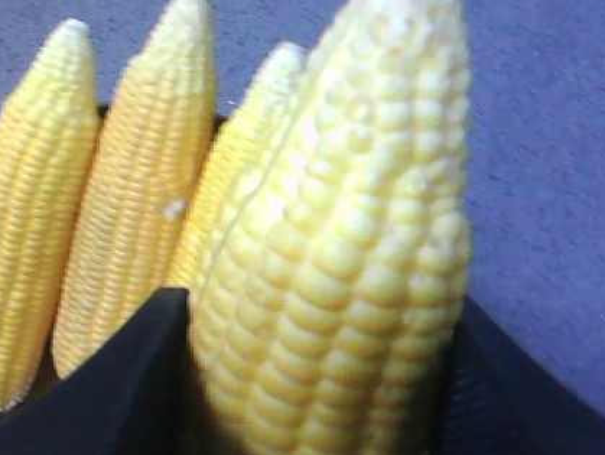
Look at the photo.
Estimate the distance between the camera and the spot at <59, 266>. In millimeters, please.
About 296 mm
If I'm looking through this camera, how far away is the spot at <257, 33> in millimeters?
About 509 mm
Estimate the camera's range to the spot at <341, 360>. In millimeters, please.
About 95 mm
